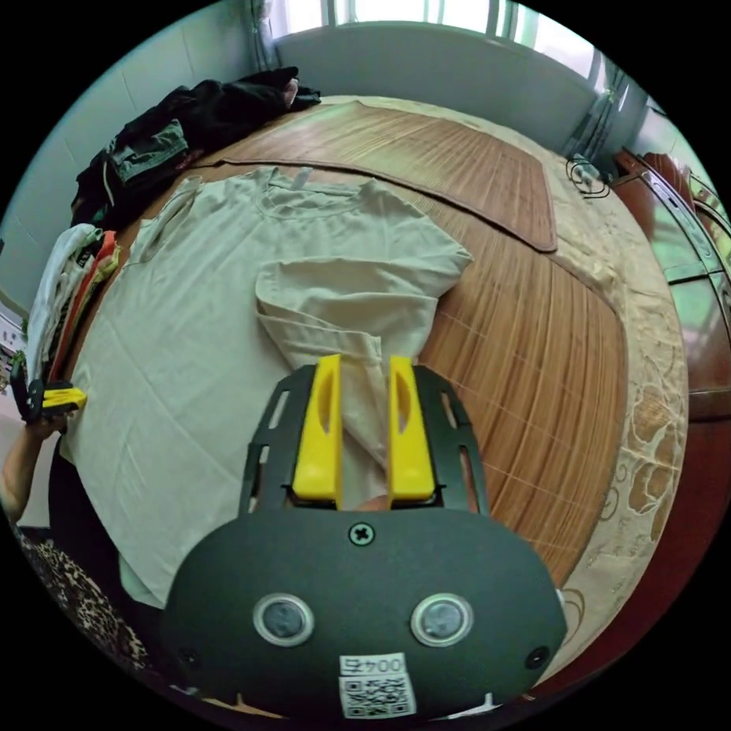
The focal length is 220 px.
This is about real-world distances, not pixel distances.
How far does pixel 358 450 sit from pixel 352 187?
0.361m

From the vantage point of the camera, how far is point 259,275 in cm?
22.8

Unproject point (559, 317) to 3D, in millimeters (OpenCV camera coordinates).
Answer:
(261, -66, 221)

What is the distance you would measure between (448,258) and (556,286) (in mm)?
198

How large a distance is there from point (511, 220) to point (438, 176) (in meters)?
0.151

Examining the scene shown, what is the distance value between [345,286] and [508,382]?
20.1 centimetres

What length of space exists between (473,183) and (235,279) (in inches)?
17.23

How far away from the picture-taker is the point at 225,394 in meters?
0.196

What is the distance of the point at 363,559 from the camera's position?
38 millimetres

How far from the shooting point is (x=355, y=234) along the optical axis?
9.79 inches

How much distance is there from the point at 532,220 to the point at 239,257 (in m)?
0.487

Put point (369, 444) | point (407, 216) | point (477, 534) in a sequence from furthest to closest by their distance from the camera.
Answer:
point (407, 216) → point (369, 444) → point (477, 534)

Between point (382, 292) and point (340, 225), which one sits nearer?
point (382, 292)

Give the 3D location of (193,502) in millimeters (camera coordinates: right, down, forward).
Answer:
(-185, 144, 162)

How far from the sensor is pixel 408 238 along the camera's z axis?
0.237 metres

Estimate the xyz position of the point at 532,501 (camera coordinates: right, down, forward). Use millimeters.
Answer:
(177, 143, 162)

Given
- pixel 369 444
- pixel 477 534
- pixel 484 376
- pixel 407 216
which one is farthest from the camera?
pixel 407 216

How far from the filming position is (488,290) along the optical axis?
0.231 m

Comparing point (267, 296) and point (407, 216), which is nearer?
point (267, 296)

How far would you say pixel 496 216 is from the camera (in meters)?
0.269

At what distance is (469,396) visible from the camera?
0.651ft

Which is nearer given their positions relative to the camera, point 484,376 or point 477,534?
point 477,534

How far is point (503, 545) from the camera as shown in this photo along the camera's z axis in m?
0.037
